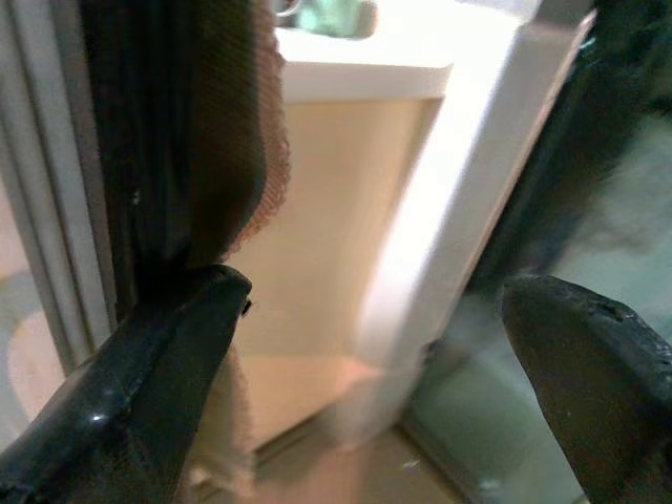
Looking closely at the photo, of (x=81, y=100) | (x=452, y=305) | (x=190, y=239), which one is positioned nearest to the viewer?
(x=81, y=100)

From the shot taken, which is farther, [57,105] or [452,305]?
[452,305]

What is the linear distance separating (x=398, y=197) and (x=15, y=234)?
577 millimetres

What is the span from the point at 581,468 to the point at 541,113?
0.63 meters

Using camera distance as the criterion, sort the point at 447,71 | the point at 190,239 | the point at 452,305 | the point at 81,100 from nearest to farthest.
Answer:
the point at 81,100
the point at 190,239
the point at 447,71
the point at 452,305

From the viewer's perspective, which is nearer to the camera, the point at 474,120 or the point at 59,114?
the point at 59,114

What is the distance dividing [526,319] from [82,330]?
0.305 ft

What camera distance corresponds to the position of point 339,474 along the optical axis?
91.0 cm

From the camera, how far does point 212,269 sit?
3.56 inches

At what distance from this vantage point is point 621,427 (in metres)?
0.07

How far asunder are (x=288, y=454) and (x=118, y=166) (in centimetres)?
97.3

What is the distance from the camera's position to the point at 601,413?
0.228 feet

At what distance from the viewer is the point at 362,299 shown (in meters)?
0.74

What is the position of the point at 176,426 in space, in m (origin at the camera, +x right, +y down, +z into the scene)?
(-0.026, 0.030, 0.070)

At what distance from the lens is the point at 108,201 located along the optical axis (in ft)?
0.23

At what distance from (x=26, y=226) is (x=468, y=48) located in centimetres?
55.3

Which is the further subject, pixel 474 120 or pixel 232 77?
pixel 474 120

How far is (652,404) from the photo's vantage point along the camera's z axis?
0.200 ft

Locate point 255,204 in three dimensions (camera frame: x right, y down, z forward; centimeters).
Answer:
(-1.8, -0.9, 9.4)

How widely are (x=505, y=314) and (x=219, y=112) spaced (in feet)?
0.26

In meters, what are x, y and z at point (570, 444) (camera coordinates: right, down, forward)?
(0.043, 0.037, 0.078)

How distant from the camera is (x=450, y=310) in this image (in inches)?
31.45

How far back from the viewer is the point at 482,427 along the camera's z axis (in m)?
0.96
